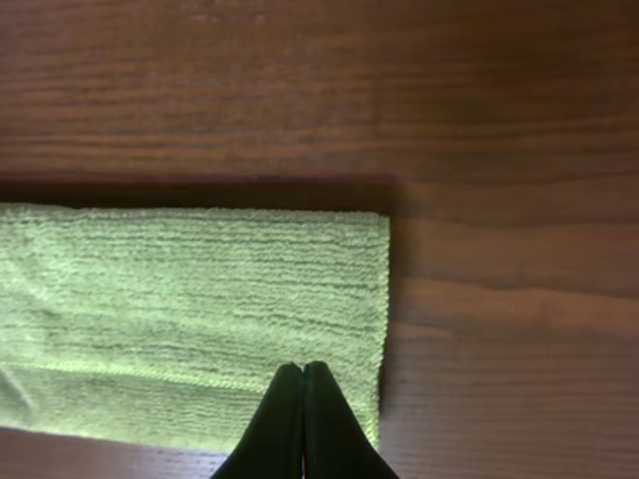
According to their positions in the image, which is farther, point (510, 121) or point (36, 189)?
point (36, 189)

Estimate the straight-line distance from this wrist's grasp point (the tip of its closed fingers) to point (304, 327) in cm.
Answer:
8.3

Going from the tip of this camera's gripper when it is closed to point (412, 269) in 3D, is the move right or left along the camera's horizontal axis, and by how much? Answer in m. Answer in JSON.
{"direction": "right", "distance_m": 0.044}

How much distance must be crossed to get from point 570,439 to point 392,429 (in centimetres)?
7.2

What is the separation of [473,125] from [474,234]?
4.4 cm

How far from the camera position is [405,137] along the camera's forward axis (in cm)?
18.1

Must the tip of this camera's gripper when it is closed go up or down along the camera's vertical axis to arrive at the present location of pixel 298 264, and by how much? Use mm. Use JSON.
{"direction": "up", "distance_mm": 25}

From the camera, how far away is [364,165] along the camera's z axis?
18.4 cm

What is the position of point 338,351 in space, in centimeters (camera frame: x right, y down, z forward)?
(0.8, 4.6, 17.8)

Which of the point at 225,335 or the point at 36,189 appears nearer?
the point at 225,335

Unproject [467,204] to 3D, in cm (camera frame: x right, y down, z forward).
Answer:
(6.1, -1.4, 18.0)

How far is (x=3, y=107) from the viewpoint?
8.05 inches

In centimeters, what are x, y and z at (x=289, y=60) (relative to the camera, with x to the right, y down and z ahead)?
(-1.3, -7.7, 18.5)

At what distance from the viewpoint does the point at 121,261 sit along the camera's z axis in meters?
0.18

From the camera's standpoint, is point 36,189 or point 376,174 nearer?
point 376,174

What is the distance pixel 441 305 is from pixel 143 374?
137mm

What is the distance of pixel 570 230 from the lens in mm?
176

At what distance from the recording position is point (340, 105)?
0.18m

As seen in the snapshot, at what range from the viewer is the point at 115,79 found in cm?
19.6

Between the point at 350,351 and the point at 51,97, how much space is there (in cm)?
18.4

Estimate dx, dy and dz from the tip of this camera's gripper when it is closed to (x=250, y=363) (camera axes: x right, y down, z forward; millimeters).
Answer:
(-24, 19, 91)

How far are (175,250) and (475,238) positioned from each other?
0.12 meters

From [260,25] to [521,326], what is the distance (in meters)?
0.17

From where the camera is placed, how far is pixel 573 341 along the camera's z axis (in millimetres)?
179

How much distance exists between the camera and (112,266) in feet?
0.59
